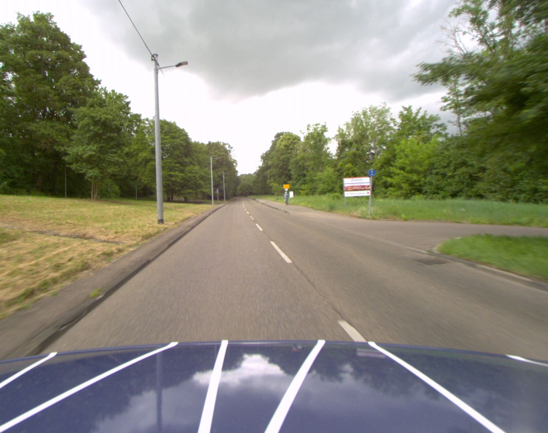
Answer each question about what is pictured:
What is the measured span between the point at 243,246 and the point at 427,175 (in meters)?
34.8

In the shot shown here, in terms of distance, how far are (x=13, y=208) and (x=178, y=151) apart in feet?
132

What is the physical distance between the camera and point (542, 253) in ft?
24.4

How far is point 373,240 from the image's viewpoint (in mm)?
10125

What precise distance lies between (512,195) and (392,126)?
35464 millimetres

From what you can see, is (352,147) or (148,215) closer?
(148,215)

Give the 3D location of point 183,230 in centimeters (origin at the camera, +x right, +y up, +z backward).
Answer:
(-451, -67, -1336)

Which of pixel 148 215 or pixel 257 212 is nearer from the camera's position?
pixel 148 215

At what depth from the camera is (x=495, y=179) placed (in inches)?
1113

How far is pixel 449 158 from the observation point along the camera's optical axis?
34.8 m

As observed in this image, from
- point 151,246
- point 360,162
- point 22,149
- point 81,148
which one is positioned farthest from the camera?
point 360,162

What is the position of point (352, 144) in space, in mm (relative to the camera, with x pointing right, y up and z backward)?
(15113, 14883, -61232)

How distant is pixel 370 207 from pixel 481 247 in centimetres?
1375

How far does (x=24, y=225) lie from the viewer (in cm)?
884

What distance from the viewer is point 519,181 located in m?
29.9

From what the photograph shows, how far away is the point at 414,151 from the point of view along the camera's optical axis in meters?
39.9

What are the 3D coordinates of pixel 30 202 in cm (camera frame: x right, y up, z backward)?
(-1355, 70, -1371)

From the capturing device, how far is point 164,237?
11.1 meters

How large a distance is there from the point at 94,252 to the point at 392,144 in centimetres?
4052

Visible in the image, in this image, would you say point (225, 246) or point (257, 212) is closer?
point (225, 246)

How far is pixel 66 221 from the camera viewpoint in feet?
34.9

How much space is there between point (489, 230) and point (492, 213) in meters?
4.16

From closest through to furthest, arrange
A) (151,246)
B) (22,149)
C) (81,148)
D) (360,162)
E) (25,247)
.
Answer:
(25,247) < (151,246) < (81,148) < (22,149) < (360,162)
